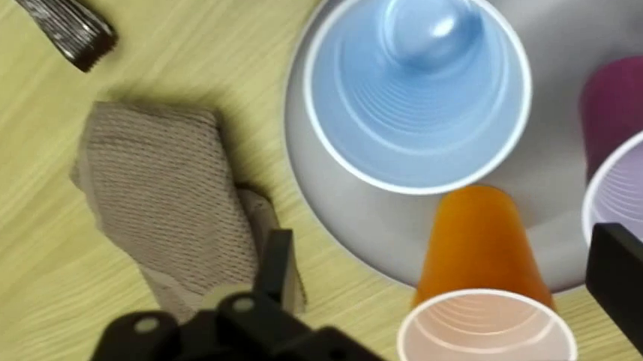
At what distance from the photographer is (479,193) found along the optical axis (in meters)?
0.361

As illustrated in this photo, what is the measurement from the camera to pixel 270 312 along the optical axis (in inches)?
4.28

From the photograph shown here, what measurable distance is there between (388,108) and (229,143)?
0.149 metres

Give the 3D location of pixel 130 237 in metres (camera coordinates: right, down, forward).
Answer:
(-0.143, 0.043, 0.417)

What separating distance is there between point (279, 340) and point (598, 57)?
291mm

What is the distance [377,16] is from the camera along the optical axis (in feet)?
1.017

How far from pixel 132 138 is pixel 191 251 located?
9.3cm

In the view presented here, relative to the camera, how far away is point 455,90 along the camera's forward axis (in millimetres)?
305

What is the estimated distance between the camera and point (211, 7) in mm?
352

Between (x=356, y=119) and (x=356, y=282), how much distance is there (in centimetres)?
20.9

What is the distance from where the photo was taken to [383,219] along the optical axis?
40.1 cm

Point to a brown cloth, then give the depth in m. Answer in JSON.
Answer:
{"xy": [168, 184], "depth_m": 0.386}

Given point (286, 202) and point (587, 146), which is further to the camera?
point (286, 202)

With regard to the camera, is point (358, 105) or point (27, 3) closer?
point (358, 105)

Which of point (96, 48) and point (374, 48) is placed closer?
point (374, 48)

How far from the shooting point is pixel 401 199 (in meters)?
0.390

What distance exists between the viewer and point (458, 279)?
10.97 inches

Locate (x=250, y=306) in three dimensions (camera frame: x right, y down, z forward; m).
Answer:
(-0.014, 0.026, 0.111)
